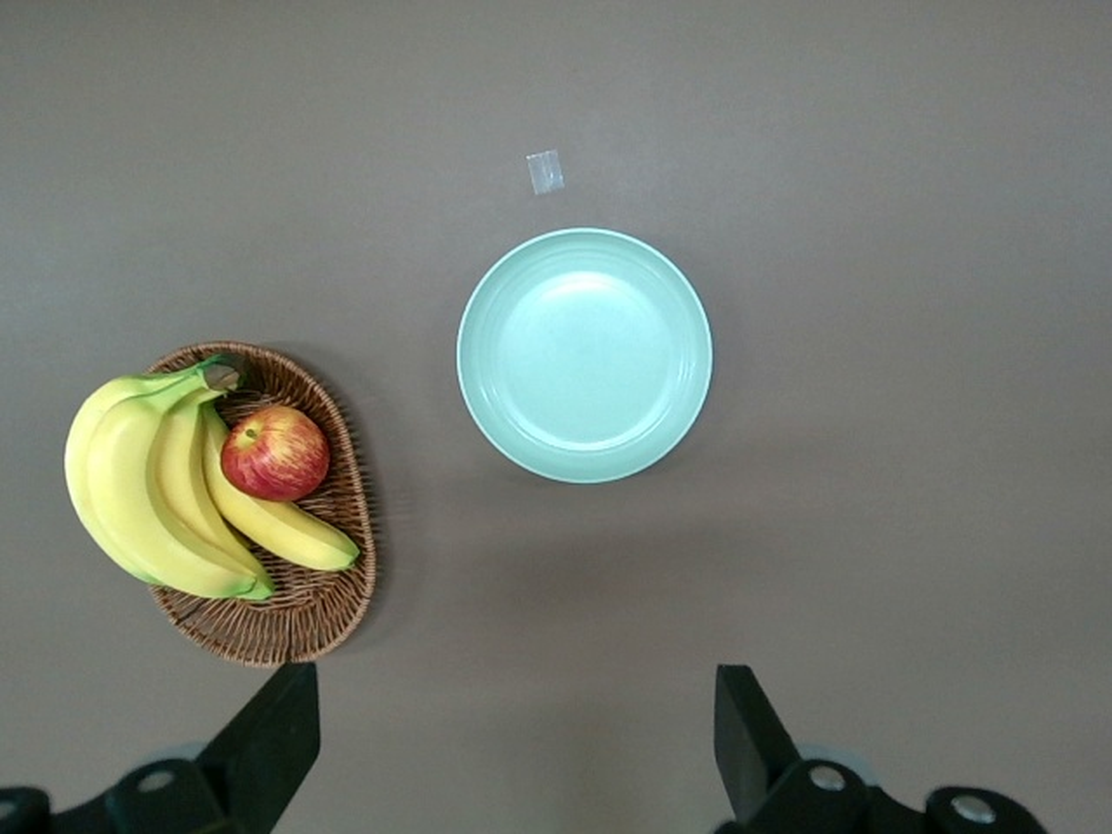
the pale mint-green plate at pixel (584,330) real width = 19.7cm
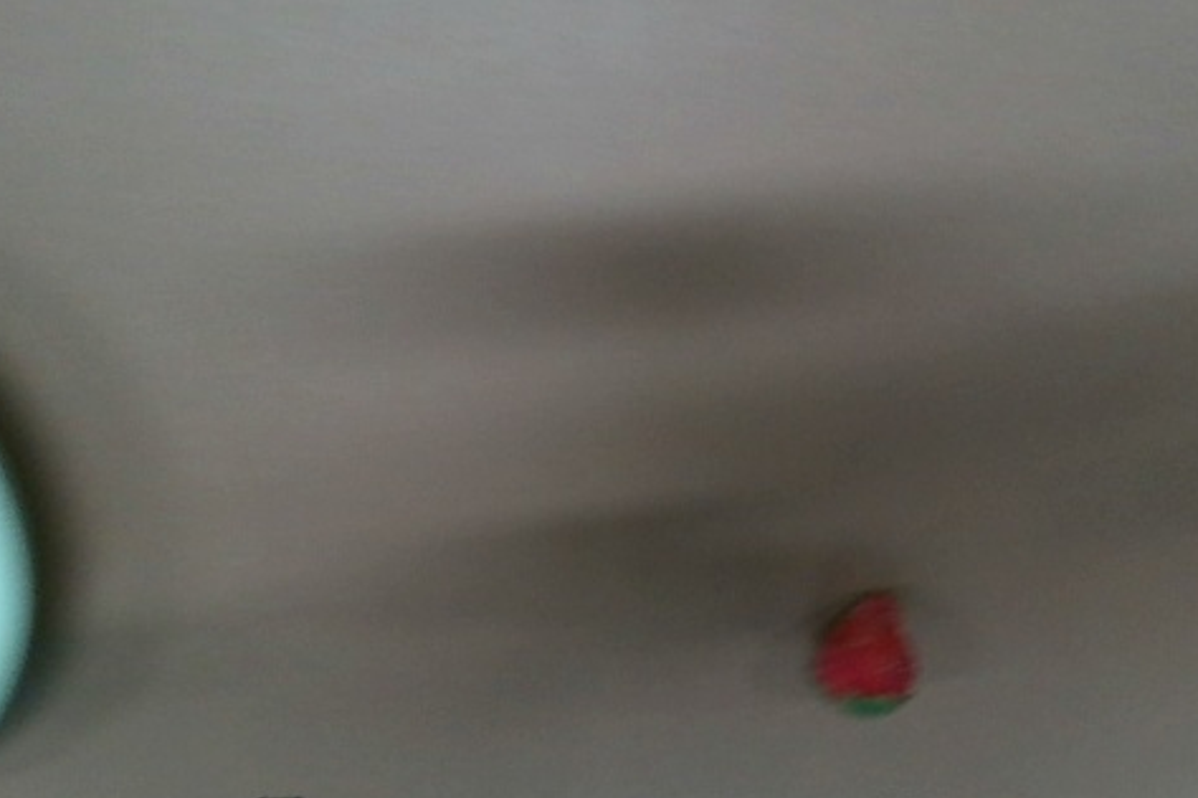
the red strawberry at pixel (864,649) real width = 3.1cm
